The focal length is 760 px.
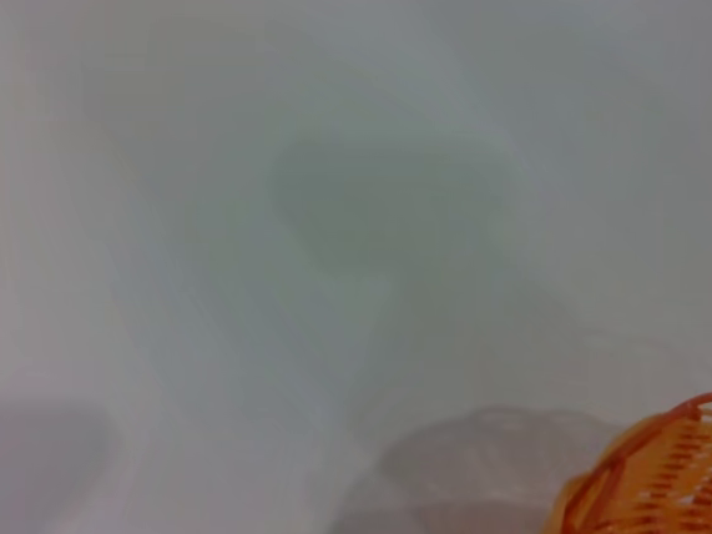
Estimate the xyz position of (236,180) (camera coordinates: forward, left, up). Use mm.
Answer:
(293, 46, 34)

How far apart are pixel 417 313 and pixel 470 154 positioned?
0.286 ft

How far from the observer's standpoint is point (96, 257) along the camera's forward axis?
0.260 m

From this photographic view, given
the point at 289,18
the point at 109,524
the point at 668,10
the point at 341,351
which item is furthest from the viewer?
the point at 668,10

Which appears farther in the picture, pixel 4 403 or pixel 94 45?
pixel 94 45

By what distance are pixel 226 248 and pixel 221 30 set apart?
10.3 centimetres

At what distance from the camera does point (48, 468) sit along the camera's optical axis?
0.746 ft

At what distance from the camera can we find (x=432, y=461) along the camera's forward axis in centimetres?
27.7

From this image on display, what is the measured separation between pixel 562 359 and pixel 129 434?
6.94 inches

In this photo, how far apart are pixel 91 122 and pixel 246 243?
7.2cm

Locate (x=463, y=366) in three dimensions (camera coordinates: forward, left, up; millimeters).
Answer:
(297, -42, -39)

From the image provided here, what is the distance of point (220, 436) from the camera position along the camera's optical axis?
251mm

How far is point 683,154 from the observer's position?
0.399 meters

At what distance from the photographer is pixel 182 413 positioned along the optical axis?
0.249 metres

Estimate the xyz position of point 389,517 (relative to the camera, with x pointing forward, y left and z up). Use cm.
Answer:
(26.2, -1.1, -8.6)

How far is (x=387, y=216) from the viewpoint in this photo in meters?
0.312

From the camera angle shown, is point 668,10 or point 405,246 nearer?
point 405,246

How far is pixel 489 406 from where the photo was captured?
29.5 cm

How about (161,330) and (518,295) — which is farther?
(518,295)

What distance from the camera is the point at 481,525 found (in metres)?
0.273

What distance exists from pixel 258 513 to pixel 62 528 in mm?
59

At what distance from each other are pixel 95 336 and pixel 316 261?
8.6cm

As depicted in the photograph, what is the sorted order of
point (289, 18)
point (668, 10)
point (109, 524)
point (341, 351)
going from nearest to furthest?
point (109, 524) < point (341, 351) < point (289, 18) < point (668, 10)
